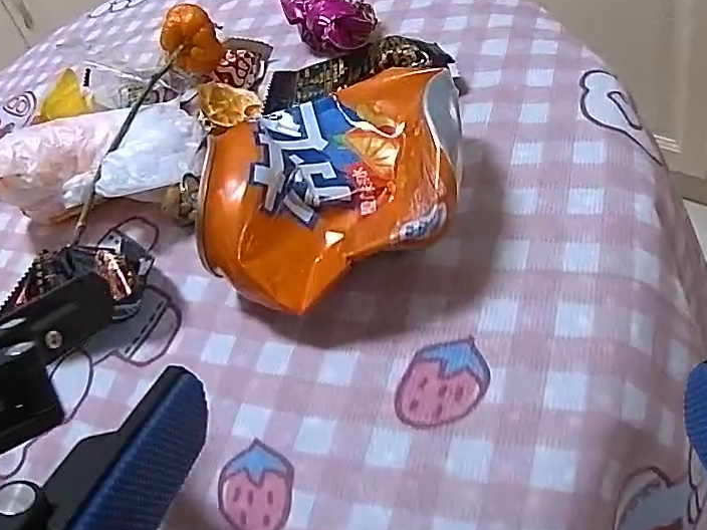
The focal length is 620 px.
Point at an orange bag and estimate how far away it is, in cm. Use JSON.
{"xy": [332, 181], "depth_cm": 21.7}
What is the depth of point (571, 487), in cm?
15.3
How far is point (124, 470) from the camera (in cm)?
7.8
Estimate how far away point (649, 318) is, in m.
0.190
